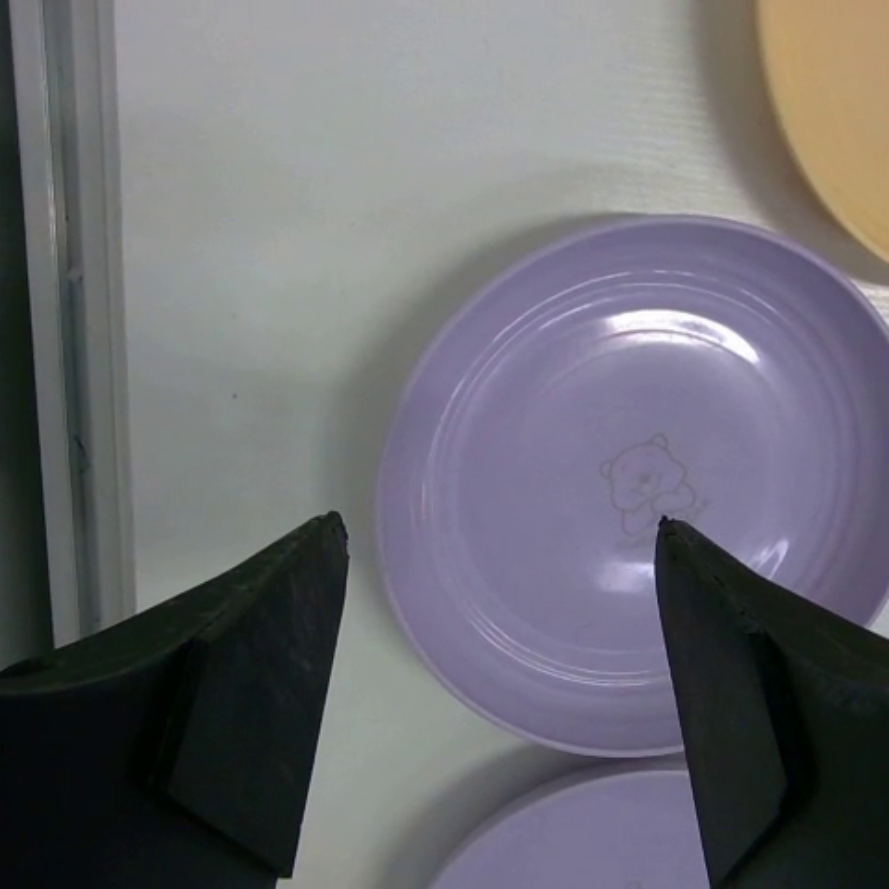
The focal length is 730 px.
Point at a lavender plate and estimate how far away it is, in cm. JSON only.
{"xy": [667, 365], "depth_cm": 26.1}
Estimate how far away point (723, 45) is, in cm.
24.0
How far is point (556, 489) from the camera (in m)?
0.27
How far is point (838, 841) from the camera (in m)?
0.07
